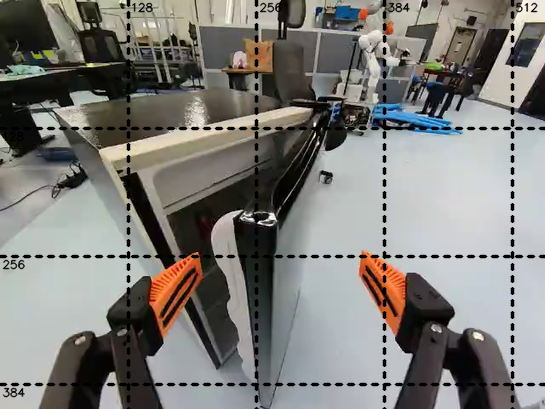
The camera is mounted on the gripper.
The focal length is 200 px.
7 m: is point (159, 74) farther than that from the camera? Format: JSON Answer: {"result": false}
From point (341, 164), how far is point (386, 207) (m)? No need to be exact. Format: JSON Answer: {"result_m": 0.7}
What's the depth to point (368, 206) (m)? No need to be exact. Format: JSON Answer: {"result_m": 1.5}
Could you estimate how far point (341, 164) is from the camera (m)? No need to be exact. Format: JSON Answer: {"result_m": 2.1}
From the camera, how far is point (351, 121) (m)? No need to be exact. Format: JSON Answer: {"result_m": 3.0}
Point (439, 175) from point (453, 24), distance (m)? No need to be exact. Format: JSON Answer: {"result_m": 8.4}
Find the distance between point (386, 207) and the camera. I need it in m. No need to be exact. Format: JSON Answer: {"result_m": 1.5}
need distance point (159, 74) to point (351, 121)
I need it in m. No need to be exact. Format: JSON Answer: {"result_m": 4.4}
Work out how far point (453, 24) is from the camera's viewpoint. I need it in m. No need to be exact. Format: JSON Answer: {"result_m": 6.4}
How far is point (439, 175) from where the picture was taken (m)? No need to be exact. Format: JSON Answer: {"result_m": 2.0}
